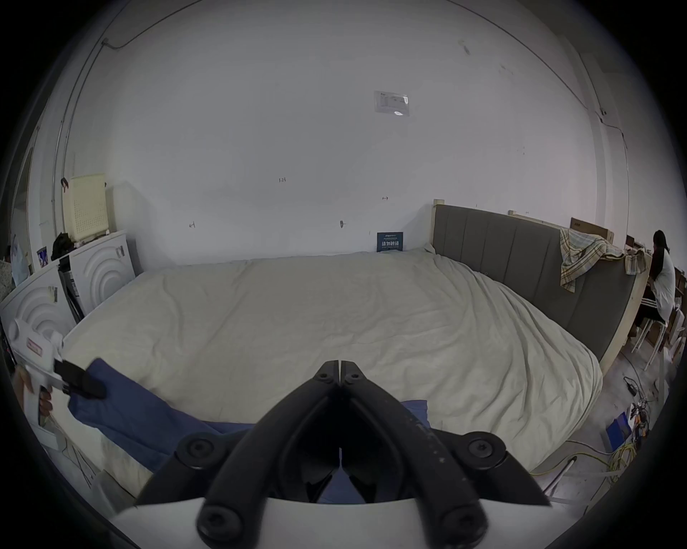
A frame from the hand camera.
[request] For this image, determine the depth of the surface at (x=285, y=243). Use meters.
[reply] The depth of the surface at (x=285, y=243) is 1.197 m.
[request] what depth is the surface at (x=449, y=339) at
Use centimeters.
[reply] Along the camera's viewing axis, the surface at (x=449, y=339) is 45.9 cm out.
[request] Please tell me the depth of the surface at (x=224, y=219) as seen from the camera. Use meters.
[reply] The z-distance from the camera to the surface at (x=224, y=219) is 1.091 m.
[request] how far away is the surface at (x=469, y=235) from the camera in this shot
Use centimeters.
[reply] Seen from the camera, the surface at (x=469, y=235) lies at a depth of 83.6 cm.
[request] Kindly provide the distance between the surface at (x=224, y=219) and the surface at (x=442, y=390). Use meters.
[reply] The actual distance between the surface at (x=224, y=219) and the surface at (x=442, y=390) is close to 1.331 m.
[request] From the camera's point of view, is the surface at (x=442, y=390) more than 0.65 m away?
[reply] No
